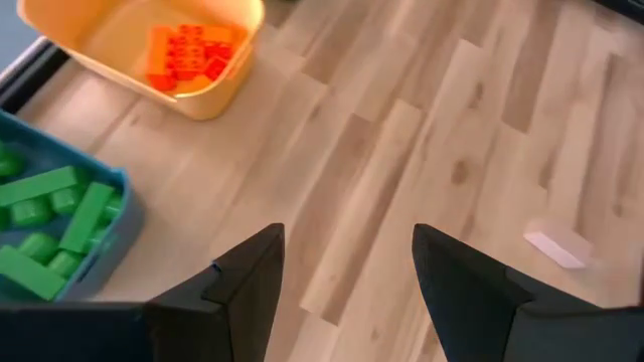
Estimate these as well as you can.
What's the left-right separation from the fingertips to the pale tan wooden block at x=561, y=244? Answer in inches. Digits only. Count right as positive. 10.0
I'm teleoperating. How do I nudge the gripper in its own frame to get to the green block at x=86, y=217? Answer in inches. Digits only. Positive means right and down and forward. (-9.0, 2.9, 6.6)
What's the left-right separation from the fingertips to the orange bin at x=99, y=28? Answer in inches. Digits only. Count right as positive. -10.9
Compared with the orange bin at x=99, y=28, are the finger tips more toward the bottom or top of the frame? bottom
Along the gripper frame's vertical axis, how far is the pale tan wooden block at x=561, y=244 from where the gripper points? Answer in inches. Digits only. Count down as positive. 5.1
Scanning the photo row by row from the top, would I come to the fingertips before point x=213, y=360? yes
